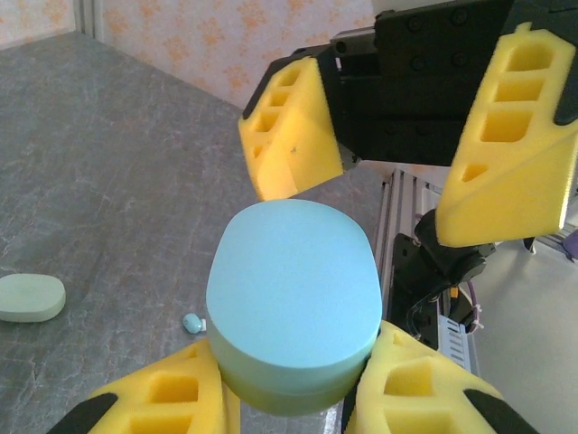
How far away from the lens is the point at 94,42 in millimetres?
715

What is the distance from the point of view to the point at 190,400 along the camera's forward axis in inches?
2.72

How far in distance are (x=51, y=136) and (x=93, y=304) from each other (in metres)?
0.283

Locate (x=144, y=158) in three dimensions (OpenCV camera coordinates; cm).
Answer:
(-20.8, -8.8, 52.8)

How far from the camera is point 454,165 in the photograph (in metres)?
0.092

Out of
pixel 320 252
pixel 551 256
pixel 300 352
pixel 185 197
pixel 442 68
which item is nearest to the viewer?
pixel 300 352

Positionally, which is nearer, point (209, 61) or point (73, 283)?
point (73, 283)

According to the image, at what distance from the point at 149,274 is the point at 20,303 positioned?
0.395 ft

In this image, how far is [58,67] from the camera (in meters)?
0.616

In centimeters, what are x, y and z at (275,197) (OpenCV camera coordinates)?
(-0.4, -0.8, 13.7)

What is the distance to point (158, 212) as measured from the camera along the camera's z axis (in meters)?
0.465

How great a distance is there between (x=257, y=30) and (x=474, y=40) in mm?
630

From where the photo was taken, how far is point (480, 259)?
0.409 m

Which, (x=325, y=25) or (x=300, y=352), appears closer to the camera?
(x=300, y=352)

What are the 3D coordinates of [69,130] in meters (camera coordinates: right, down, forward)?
(-0.316, -0.128, 0.517)

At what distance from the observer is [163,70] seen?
781 mm

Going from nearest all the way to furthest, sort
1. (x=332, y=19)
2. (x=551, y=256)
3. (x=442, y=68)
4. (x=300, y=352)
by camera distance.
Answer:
1. (x=300, y=352)
2. (x=442, y=68)
3. (x=332, y=19)
4. (x=551, y=256)

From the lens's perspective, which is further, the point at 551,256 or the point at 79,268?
the point at 551,256

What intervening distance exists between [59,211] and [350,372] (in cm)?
44.7

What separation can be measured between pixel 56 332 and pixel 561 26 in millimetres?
400

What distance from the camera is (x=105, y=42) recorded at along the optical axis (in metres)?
0.773

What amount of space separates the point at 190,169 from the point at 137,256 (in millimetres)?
180

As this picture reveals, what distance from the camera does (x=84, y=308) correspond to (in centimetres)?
34.9
